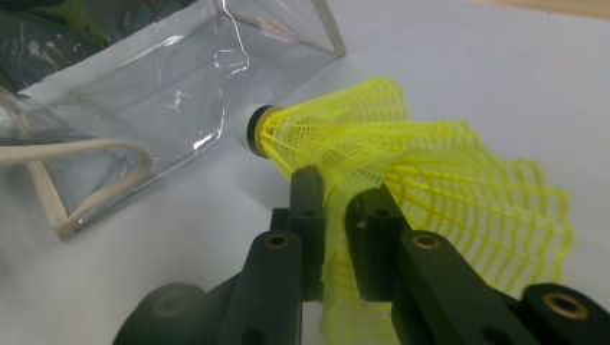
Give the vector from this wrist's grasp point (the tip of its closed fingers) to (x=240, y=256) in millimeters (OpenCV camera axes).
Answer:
(-41, 35, 48)

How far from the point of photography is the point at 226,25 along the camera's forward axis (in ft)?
1.15

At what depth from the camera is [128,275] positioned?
0.544 ft

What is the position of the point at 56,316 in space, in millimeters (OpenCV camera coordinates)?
(-126, 73, 158)

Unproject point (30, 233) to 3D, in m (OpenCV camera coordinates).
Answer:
(-0.176, 0.039, 0.199)

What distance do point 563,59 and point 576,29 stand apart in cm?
4.0

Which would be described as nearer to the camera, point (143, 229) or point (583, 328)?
point (583, 328)

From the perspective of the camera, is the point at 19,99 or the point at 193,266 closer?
the point at 193,266

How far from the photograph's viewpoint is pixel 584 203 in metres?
0.14

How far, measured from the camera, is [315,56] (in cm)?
26.9

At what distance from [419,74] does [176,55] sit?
0.24 meters

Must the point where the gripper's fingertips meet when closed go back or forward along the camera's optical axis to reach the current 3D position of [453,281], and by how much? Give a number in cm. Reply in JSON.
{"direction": "back", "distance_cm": 5.7}

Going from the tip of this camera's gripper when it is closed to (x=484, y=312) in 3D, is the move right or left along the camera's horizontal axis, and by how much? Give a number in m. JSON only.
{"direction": "right", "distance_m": 0.019}

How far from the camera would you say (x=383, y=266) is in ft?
0.24

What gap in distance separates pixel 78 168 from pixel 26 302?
0.10 meters

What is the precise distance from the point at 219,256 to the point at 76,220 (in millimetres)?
100

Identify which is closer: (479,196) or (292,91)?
(479,196)

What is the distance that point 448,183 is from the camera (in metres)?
0.12

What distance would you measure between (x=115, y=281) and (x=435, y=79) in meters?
0.24

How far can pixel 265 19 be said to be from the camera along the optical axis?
0.34 m

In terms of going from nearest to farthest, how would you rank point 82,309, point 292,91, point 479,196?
1. point 479,196
2. point 82,309
3. point 292,91

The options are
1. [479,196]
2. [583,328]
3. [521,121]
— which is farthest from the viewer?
[521,121]

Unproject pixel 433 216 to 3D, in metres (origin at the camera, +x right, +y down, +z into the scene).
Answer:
(0.053, 0.018, 0.127)

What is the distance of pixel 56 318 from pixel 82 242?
4.4 cm

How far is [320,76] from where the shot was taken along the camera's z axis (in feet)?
0.82

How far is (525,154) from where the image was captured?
16.5cm

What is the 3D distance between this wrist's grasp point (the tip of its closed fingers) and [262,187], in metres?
0.08
